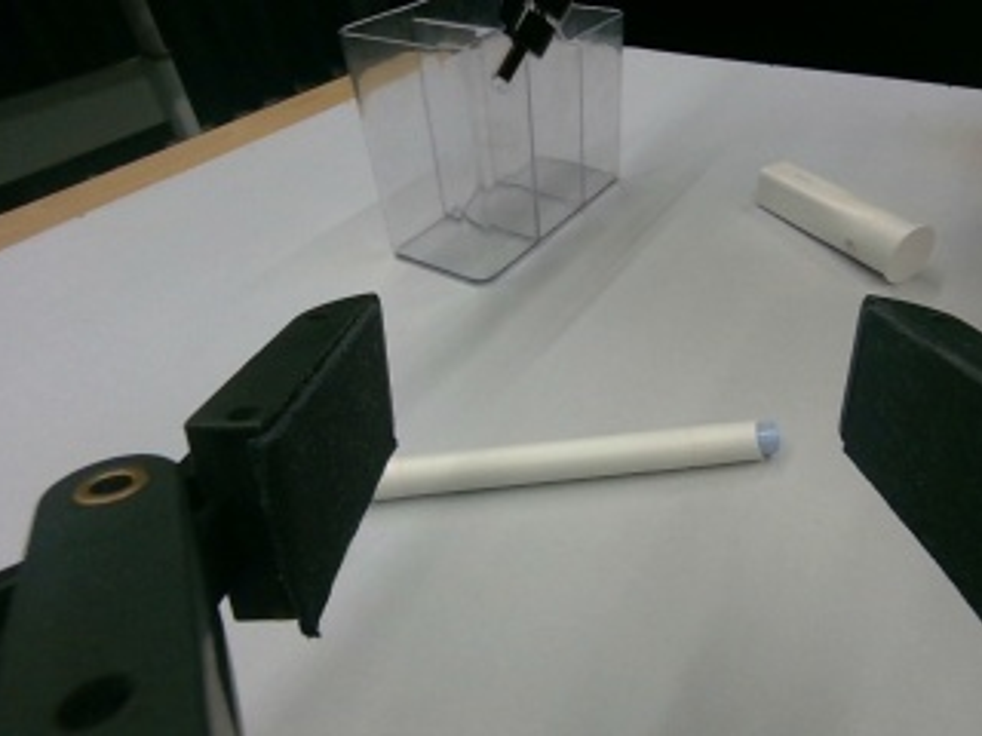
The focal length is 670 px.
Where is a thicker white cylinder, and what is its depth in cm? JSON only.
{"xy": [845, 216], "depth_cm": 29.4}
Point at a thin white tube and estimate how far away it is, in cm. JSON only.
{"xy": [572, 458], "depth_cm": 20.9}
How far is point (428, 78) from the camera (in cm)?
25.0
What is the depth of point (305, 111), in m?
0.53
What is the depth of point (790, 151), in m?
0.39
